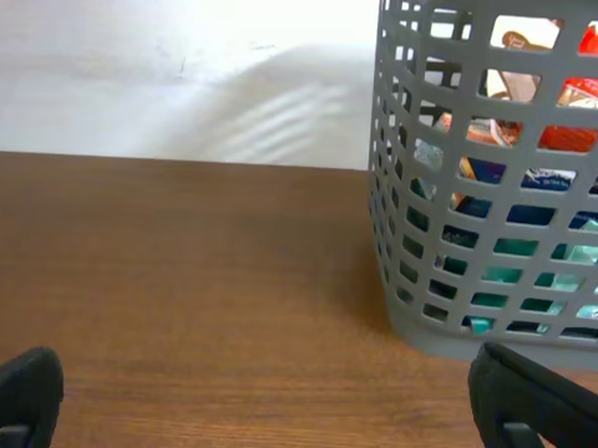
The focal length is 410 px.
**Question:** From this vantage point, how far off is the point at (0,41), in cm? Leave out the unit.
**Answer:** 52.8

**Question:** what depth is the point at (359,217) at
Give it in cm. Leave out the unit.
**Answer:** 50.8

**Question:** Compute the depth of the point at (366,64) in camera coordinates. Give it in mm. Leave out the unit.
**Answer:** 552

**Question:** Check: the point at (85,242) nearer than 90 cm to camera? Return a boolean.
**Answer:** true

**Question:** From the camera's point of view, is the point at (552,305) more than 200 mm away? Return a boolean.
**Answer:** true

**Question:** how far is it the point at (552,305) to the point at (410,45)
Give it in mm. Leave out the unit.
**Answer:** 199

